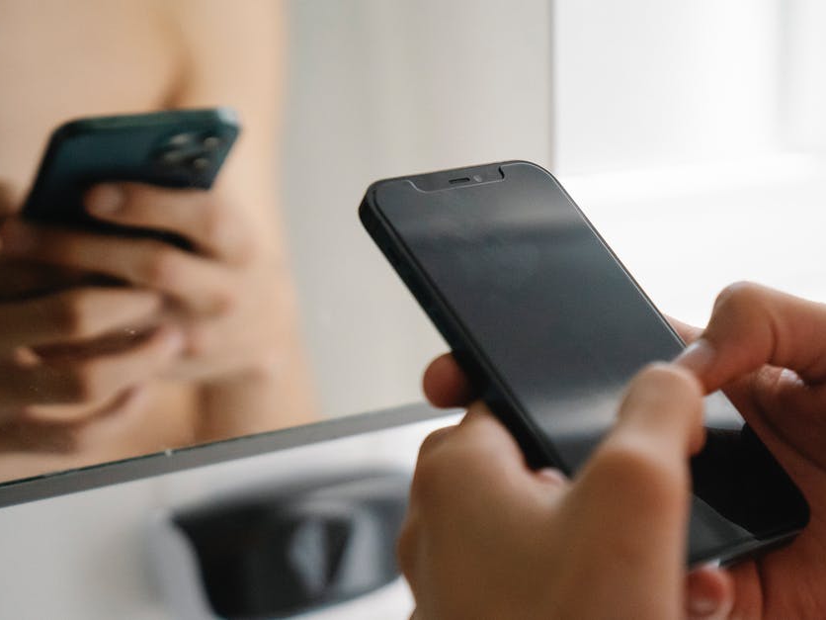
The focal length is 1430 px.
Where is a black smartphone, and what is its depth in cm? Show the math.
Position in the image: (563, 336)
Endpoints: (388, 179), (780, 543)
Apparent span = √((780 − 388)² + (543 − 179)²) = 535 px
True span ≈ 14.0 cm
Depth = focal length × true span ÷ apparent span = 1430 × 14.0 ÷ 535 = 37.4 cm
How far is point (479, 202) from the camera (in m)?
0.392
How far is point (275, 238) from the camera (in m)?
0.433
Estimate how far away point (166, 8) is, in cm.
39.8
